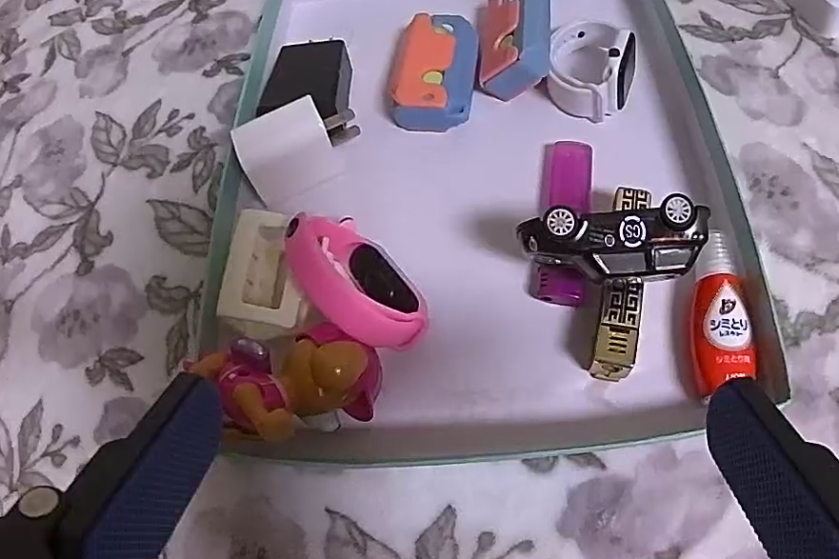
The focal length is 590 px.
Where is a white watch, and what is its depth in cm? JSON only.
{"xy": [589, 79], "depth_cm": 30.1}
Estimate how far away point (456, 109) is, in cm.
29.0
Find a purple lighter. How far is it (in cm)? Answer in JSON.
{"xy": [569, 160], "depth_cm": 27.5}
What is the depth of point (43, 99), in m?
0.35
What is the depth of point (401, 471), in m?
0.21
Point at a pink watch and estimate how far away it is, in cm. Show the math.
Location: (341, 272)
Opposite edges: (290, 221), (412, 343)
Size in the image = √((412 − 290)² + (343 − 221)²) = 173 px
Real size ≈ 6.8 cm
Distance from the camera = focal length × real size ÷ size in the image = 590 × 6.8 ÷ 173 = 23.2 cm
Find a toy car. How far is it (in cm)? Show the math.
Location: (658, 242)
Opposite edges: (526, 251), (707, 231)
Size in the image = √((707 − 526)² + (251 − 231)²) = 182 px
Real size ≈ 6.8 cm
Distance from the camera = focal length × real size ÷ size in the image = 590 × 6.8 ÷ 182 = 22.0 cm
